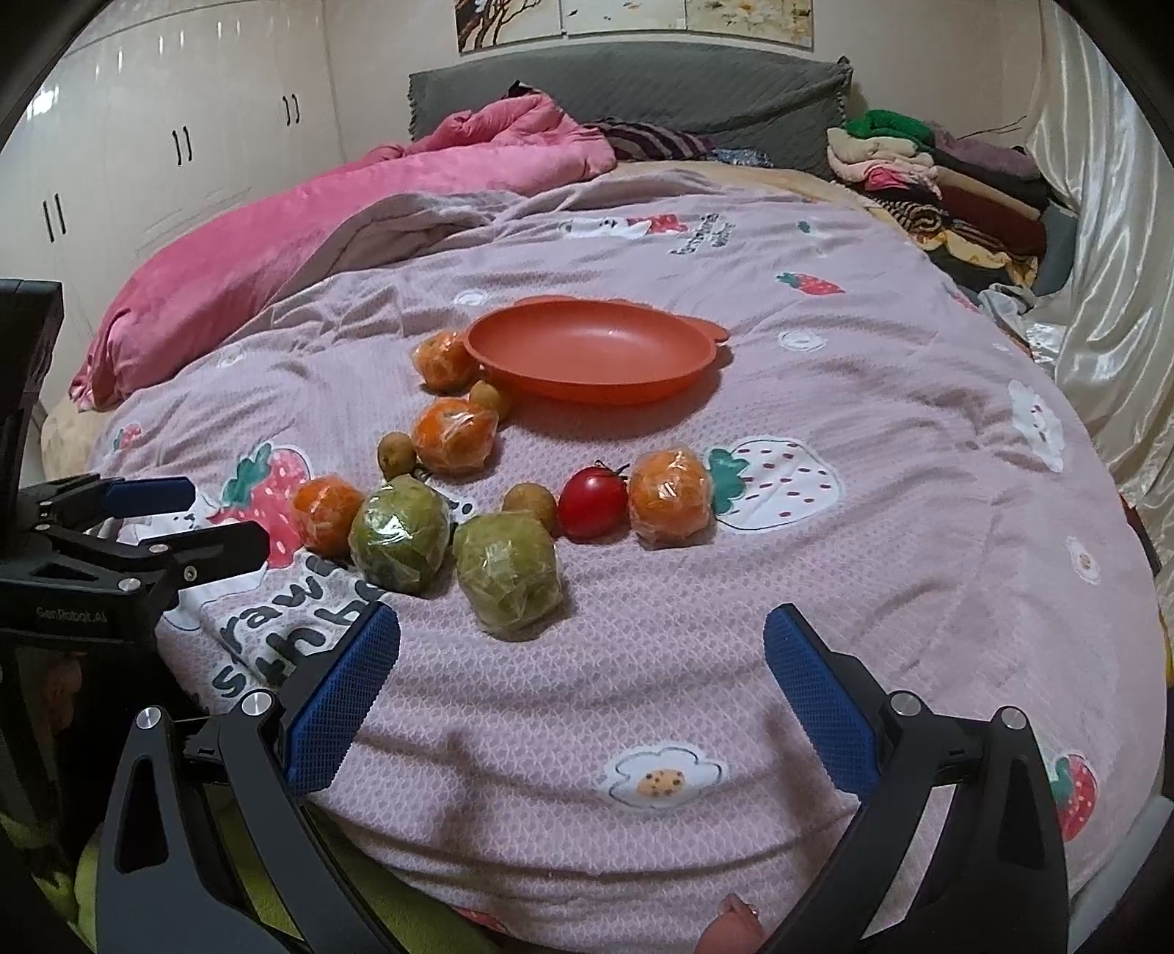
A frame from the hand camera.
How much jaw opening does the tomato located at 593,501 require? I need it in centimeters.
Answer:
approximately 3.3 centimetres
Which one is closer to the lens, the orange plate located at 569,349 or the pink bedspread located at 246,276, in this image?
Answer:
the orange plate
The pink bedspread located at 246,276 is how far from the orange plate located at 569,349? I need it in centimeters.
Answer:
approximately 40.4 centimetres
